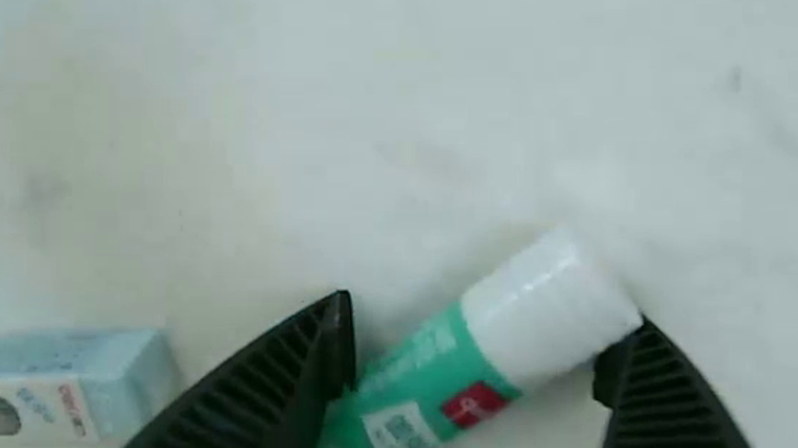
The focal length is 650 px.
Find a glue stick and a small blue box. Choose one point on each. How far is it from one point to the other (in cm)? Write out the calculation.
Glue stick: at (467, 392), depth ≈ 11.8 cm
Small blue box: at (36, 383), depth ≈ 12.8 cm
Gap in the image plane ≈ 8.4 cm
Depth gap = 12.8 - 11.8 = 1.0 cm
Straight-line distance = sqrt(gap in the image plane^2 + depth gap^2) = sqrt(8.4^2 + 1.0^2) = 8.5 cm
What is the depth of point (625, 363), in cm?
10.7
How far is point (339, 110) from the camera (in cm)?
11.7
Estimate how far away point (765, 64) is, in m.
0.106
